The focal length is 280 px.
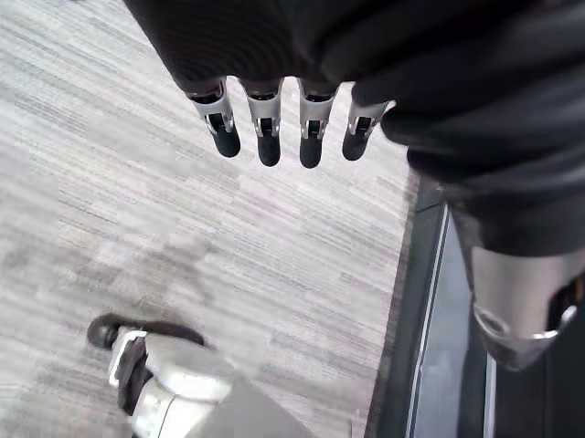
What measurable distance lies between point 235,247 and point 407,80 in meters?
0.57

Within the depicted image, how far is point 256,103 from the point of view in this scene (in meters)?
0.14

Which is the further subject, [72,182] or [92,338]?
[72,182]

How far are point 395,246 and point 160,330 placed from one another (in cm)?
57.5

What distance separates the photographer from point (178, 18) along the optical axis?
2.55 inches

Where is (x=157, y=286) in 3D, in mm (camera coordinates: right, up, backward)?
(-271, -111, -526)

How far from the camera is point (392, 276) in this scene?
2.346 feet

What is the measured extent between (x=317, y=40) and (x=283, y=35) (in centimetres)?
1.2

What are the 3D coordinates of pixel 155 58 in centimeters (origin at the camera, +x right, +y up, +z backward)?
(-33.5, 38.8, -64.2)

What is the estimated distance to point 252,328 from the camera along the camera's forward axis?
56.5 centimetres

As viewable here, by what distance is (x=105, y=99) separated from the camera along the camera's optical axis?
0.58 meters

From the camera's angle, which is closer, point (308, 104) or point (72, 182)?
point (308, 104)

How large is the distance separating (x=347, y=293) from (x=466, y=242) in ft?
1.97

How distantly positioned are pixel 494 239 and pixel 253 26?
3.11 inches

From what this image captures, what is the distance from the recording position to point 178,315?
525 millimetres

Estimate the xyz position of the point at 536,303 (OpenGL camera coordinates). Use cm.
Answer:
(6.5, -2.1, -7.7)

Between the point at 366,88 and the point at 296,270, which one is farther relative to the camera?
the point at 296,270

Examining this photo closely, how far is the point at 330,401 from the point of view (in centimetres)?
57.7

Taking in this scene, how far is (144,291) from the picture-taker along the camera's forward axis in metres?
0.52

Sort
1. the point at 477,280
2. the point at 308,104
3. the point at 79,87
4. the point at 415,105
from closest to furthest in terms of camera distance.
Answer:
the point at 415,105
the point at 477,280
the point at 308,104
the point at 79,87

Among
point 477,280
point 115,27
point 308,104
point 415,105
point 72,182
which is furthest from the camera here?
point 115,27

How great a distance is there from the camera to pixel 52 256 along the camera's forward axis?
0.48 m

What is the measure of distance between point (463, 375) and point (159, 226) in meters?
0.66
